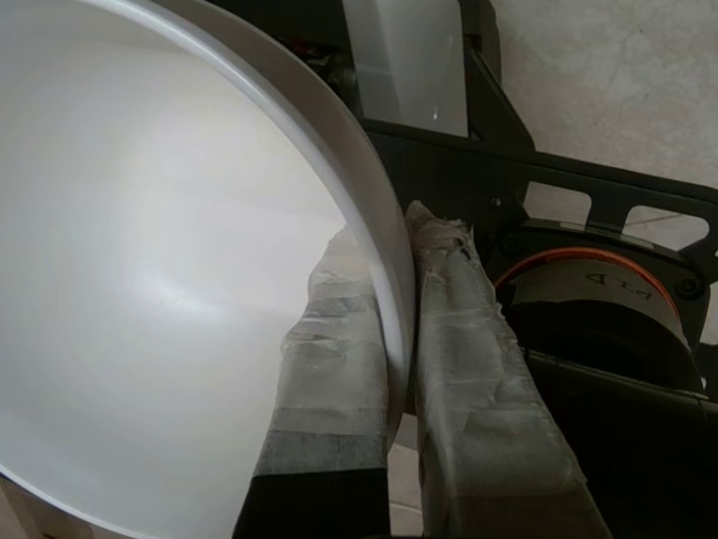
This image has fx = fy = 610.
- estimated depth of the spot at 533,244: 10.9 inches
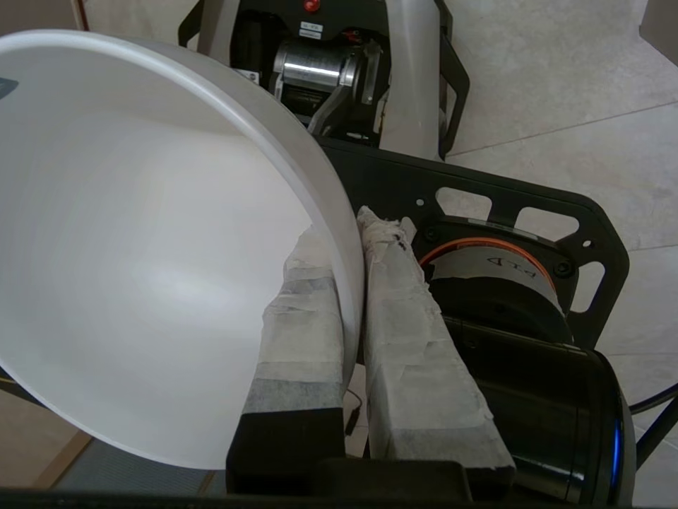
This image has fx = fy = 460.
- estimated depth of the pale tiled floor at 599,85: 37.2 inches
